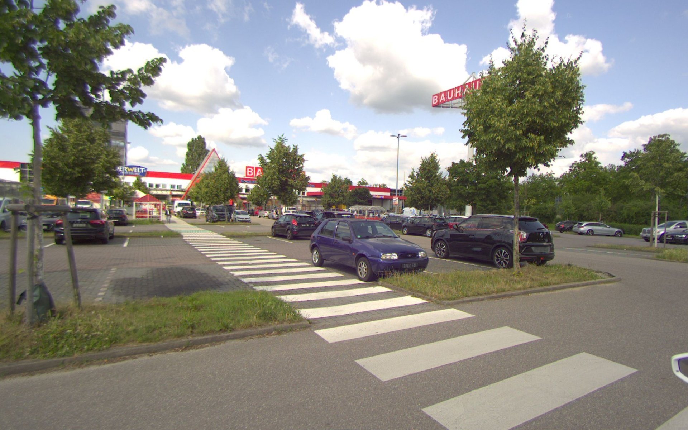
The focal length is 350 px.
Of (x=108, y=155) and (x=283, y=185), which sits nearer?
(x=108, y=155)

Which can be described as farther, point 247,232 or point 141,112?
point 247,232

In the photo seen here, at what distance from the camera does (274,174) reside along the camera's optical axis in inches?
868

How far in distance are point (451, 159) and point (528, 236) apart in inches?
945

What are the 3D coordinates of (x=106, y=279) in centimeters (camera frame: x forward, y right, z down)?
(728, -496, 122)

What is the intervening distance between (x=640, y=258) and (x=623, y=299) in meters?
8.65

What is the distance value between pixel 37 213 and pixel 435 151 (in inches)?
1132

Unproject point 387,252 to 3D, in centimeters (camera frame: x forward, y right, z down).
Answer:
(787, 90, 75)

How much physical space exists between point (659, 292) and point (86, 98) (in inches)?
415

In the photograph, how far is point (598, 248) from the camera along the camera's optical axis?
1755cm

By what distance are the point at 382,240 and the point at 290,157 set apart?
53.1 feet

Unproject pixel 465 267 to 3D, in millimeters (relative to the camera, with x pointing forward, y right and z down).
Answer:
(10037, 3373, 1353)

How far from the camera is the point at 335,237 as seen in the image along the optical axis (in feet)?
29.8

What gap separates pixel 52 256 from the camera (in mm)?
10208

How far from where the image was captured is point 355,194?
66609 millimetres

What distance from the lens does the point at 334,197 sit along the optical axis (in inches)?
1751

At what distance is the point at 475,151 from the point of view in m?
7.85

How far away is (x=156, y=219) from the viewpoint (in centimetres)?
3576

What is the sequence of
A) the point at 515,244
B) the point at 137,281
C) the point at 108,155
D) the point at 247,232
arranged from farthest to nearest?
the point at 247,232 > the point at 108,155 > the point at 515,244 > the point at 137,281

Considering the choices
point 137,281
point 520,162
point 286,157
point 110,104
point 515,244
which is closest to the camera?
point 110,104

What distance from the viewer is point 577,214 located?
55790 mm

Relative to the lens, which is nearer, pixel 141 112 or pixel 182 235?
pixel 141 112

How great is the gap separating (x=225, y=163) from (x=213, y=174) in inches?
74.8
